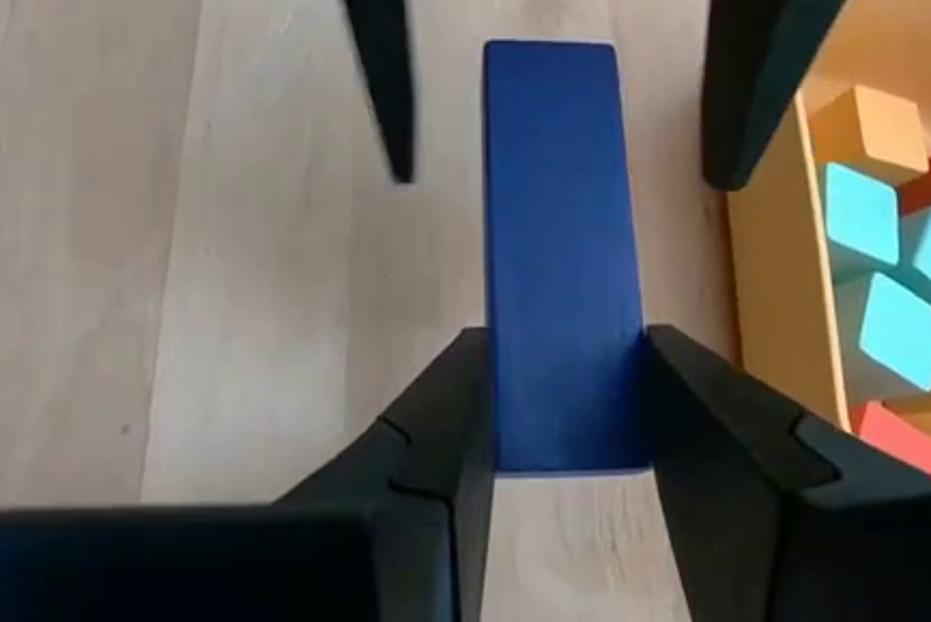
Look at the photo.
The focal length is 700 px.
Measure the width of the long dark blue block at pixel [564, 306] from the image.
Around 0.024 metres
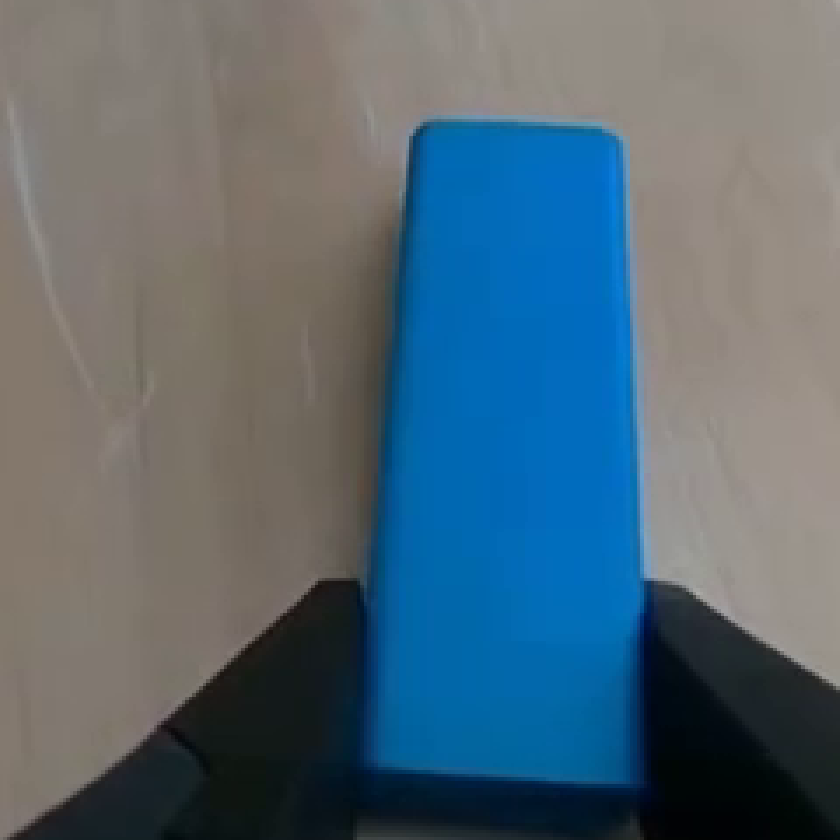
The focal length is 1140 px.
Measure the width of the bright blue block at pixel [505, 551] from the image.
Around 0.022 metres
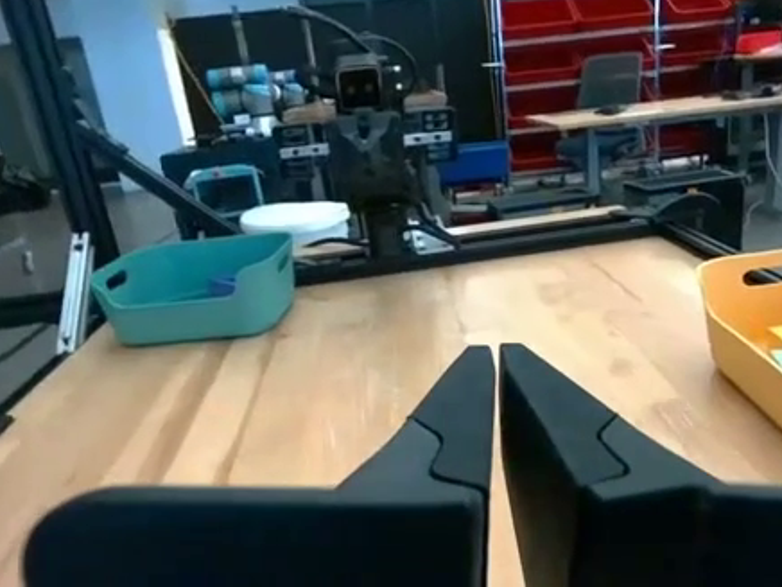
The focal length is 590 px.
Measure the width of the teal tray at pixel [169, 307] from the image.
Around 0.198 metres
